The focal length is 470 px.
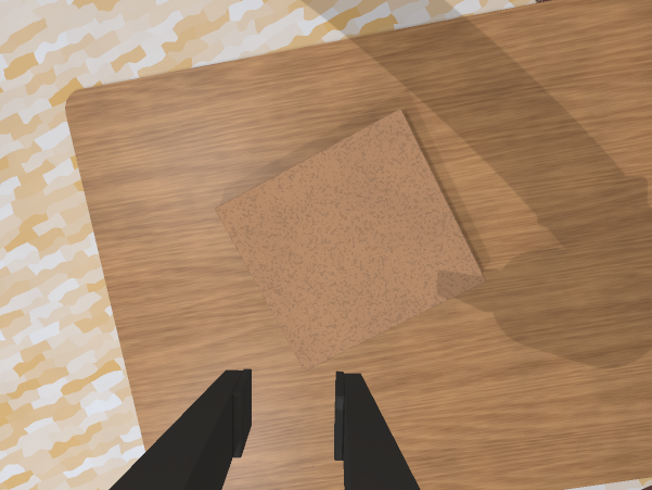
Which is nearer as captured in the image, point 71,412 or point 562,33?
point 562,33

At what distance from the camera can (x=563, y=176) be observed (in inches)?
16.55

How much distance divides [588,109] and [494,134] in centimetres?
8.3

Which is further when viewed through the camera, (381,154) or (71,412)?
(71,412)

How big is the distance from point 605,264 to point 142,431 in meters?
0.463

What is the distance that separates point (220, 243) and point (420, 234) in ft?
0.591

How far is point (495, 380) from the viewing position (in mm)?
447

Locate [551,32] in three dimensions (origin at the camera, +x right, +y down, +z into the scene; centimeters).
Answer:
(19.3, -18.2, 40.5)

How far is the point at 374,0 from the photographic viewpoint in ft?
1.332

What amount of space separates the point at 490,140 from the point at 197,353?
332 mm

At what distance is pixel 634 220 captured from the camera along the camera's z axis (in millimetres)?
424

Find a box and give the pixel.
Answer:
(352, 241)

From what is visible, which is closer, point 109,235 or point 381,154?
point 381,154

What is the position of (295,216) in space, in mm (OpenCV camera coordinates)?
(-26, -24, 410)

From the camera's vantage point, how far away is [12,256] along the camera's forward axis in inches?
17.43

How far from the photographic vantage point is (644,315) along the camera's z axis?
0.435 m

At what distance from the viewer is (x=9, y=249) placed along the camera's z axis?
0.442 m

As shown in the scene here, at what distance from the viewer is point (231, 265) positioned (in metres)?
0.437
